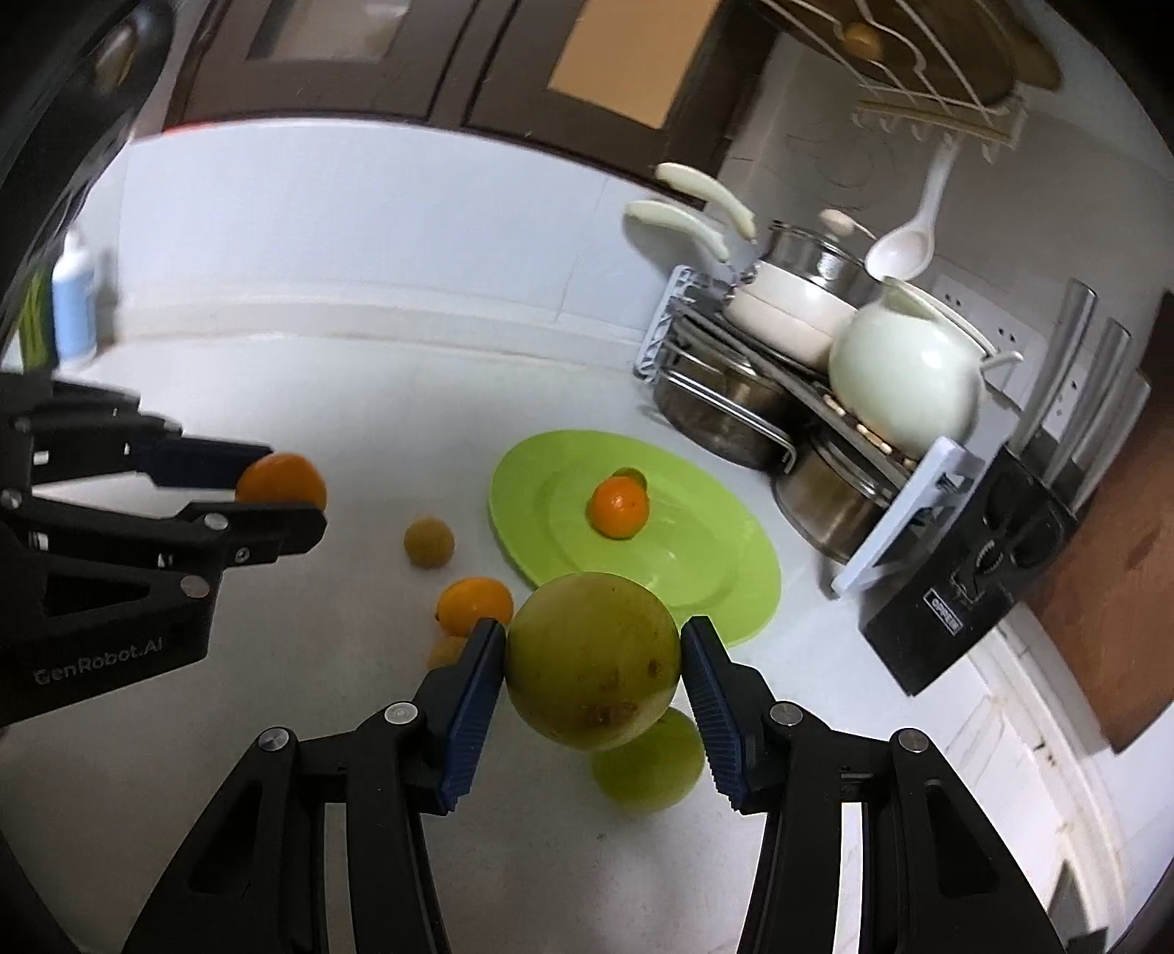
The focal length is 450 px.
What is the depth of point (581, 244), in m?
0.480
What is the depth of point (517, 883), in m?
0.130
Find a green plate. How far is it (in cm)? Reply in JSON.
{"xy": [703, 555], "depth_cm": 33.3}
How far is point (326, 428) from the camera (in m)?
0.305
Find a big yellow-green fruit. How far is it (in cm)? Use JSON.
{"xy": [593, 647], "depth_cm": 10.1}
